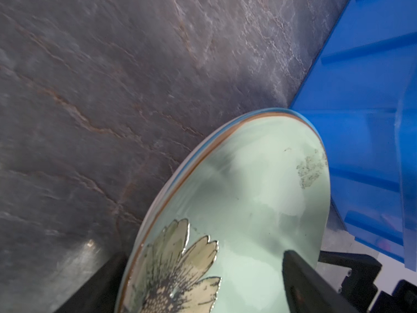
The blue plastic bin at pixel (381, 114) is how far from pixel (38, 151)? Estimated: 20.8 centimetres.
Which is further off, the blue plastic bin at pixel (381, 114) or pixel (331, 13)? The farther one is pixel (331, 13).
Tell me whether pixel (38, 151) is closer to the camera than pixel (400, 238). yes
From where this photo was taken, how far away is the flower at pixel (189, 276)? Estimated at 11.9 centimetres.
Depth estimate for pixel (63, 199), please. It's about 9.7 centimetres away.
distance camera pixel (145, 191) Approximately 12.3 centimetres.
